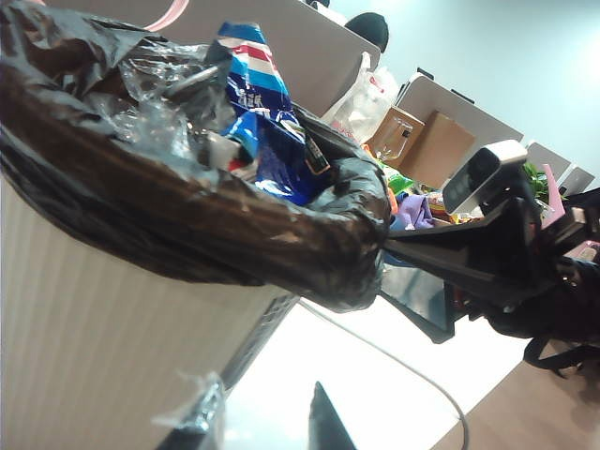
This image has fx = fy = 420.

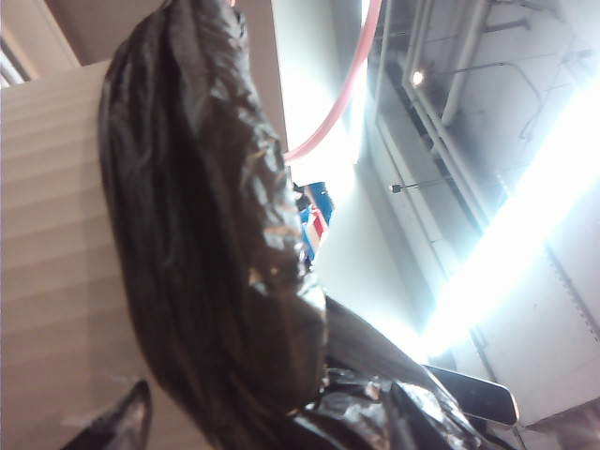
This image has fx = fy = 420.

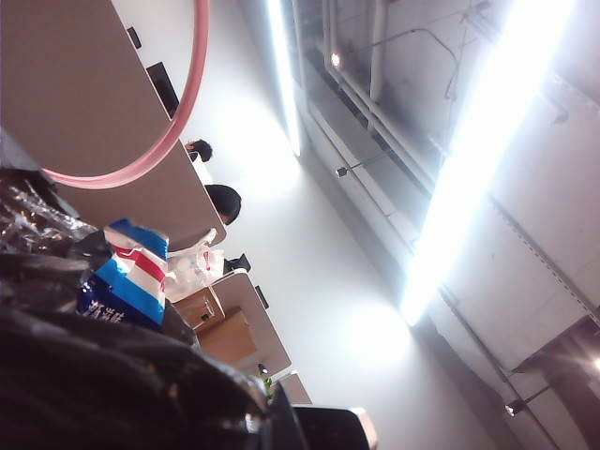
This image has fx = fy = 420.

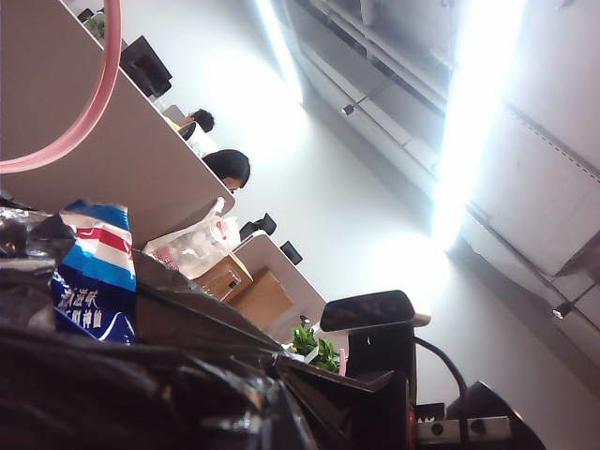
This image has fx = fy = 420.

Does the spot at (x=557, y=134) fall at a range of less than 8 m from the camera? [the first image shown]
Yes
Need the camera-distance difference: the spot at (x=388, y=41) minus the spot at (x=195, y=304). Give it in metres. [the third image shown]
3.154 m
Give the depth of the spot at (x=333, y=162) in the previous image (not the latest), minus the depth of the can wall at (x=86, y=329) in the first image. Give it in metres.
5.783 m
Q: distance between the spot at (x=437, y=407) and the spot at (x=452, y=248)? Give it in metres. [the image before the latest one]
2.042 m
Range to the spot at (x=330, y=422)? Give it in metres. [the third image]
0.207 m
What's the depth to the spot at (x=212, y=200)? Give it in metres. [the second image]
0.125 m
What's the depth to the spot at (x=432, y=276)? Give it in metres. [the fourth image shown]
4.976 m
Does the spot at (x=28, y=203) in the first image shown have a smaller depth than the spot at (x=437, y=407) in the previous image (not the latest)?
Yes
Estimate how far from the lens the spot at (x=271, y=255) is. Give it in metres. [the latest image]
1.457 m
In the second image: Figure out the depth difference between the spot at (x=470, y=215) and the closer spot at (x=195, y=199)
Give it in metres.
4.816 m
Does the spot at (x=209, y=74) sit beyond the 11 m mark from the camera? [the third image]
No
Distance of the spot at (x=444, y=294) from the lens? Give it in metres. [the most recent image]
4.886 m
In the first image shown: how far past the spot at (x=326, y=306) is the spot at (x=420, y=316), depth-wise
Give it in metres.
0.095 m
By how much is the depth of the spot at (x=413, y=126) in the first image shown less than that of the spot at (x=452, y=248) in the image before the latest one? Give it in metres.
2.547 m
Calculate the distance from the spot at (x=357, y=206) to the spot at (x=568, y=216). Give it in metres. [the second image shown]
3.555 m
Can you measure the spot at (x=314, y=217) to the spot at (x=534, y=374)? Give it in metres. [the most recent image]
2.962 m
